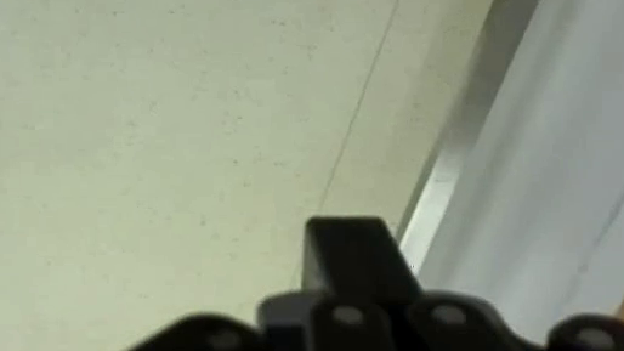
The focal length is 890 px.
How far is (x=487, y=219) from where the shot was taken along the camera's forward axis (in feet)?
1.33

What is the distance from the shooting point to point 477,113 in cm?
39.8

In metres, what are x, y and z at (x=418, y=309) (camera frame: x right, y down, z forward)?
(0.015, 0.020, 0.134)

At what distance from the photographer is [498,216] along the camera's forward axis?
0.40 meters

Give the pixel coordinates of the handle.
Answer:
(495, 56)

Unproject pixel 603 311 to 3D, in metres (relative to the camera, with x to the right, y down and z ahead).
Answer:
(0.100, 0.048, 0.330)

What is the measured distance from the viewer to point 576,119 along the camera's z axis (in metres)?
0.36

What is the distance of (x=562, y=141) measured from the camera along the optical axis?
36.5 cm

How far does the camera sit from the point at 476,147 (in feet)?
1.32

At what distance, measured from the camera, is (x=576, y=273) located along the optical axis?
0.33 m

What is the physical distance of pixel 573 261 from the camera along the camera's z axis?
1.101 ft
